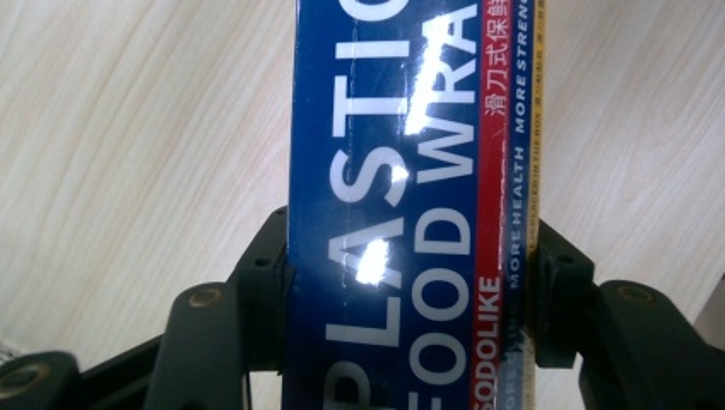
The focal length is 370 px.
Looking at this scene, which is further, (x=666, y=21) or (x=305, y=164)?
(x=666, y=21)

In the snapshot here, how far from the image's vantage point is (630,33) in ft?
0.686

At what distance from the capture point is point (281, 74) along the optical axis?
0.698 ft

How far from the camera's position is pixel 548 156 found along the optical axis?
0.213 metres

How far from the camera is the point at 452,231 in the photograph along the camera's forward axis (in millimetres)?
73

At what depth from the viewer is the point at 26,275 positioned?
0.222 m

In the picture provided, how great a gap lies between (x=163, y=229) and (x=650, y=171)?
287 mm

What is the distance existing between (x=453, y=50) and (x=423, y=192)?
29mm

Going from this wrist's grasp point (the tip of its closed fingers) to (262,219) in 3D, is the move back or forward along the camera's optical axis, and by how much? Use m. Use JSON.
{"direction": "forward", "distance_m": 0.104}

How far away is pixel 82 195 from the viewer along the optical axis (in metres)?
0.219

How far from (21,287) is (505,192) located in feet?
0.927

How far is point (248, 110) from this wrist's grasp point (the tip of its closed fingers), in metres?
0.141

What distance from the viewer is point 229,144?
216 millimetres

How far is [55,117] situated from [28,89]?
0.072 feet

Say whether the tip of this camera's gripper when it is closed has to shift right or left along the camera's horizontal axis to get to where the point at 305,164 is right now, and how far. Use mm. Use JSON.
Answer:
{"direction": "left", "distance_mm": 22}

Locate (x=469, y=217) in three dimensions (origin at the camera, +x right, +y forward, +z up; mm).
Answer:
(21, 73, -2)

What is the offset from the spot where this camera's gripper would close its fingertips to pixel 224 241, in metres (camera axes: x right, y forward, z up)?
(-0.091, 0.105, -0.014)

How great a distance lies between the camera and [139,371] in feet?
0.214

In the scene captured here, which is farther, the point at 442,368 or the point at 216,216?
the point at 216,216

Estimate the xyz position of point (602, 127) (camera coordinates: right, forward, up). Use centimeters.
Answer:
(13.8, 21.2, 4.5)

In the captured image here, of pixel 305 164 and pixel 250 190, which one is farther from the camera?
pixel 250 190

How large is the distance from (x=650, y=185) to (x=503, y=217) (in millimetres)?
198

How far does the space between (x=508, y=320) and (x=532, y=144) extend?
35 mm

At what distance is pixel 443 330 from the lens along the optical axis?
7.2cm

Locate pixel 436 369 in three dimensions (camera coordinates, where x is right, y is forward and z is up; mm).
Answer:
(14, 72, -32)
